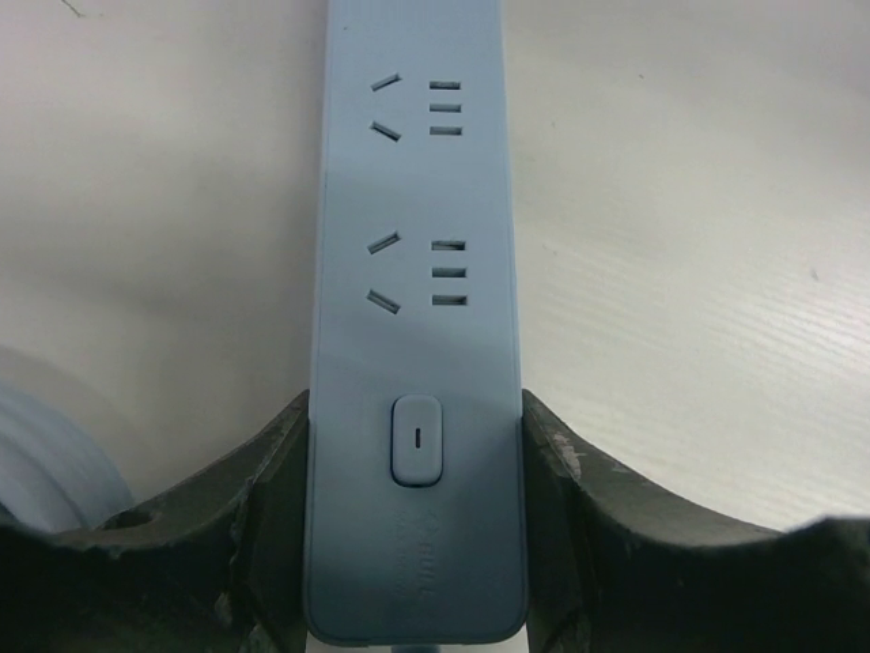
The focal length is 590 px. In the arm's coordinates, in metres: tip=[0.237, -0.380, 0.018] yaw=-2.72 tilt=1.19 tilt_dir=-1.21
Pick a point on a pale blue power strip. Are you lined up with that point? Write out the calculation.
Pale blue power strip: at (415, 516)
Going straight down, the gripper lands at: (419, 402)
Gap right in the picture ≈ -0.005 m
Gap up in the picture ≈ -0.028 m
Picture right, in the arm's axes = (cos(yaw), sin(yaw)) = (cos(-2.72), sin(-2.72)) = (-0.912, -0.409)
Picture up, in the arm's axes = (-sin(yaw), cos(yaw)) = (0.409, -0.912)
Move = gap right × picture right + gap up × picture up = -0.005 × (-0.912, -0.409) + (-0.028) × (0.409, -0.912) = (-0.007, 0.028) m
Goal = tip + move = (0.237, -0.380) + (-0.007, 0.028) = (0.230, -0.352) m
Distance to move = √((-0.007)² + 0.028²) = 0.029 m
Lined up (within 0.02 m)? 0.029 ≥ 0.02, so no
